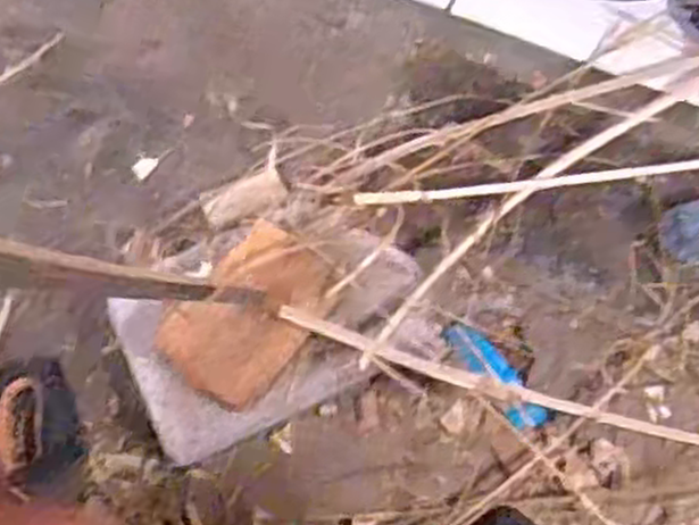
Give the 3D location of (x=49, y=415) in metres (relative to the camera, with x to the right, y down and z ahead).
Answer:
(-0.315, 0.159, 0.974)

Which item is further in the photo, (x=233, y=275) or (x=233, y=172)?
(x=233, y=172)

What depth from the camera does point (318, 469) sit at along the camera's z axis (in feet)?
3.173

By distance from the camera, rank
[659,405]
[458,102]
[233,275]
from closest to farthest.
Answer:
1. [233,275]
2. [659,405]
3. [458,102]

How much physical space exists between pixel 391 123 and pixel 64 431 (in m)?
0.502

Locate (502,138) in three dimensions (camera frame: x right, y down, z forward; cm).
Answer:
(18.4, -15.0, 108.9)

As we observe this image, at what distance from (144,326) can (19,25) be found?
1.499 ft

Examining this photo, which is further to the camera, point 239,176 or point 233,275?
point 239,176

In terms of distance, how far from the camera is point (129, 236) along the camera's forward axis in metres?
1.051

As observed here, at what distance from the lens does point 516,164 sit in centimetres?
106.8

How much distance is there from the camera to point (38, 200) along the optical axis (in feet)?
3.506

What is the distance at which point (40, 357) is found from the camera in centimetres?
98.9

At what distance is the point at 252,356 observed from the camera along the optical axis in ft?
2.966

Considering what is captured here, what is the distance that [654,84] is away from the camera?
1085 millimetres

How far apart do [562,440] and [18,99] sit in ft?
2.471

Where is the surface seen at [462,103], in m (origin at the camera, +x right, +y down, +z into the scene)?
(0.138, -0.195, 1.107)

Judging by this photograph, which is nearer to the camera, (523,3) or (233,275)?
(233,275)

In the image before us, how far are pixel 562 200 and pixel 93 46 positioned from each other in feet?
2.005

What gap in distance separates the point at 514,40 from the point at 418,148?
0.637ft

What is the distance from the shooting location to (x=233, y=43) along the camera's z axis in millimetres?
1141

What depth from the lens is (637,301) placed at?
100.6 cm

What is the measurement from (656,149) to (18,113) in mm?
772

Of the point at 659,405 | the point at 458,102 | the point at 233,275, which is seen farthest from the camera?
the point at 458,102
